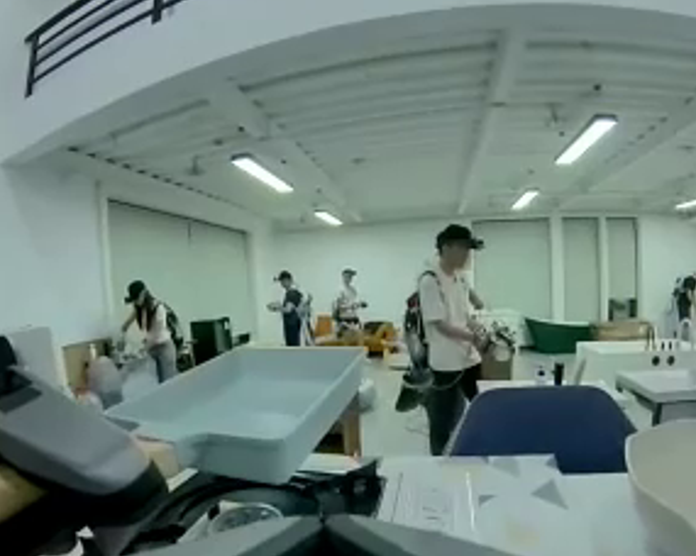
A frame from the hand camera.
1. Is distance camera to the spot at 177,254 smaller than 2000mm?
No
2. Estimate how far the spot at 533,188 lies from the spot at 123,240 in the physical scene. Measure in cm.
525.9cm
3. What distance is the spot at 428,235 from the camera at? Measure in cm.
554.1cm
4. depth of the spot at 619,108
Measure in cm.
290.1cm
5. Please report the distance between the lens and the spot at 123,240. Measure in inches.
146.1in
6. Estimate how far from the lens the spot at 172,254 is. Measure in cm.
447.1cm
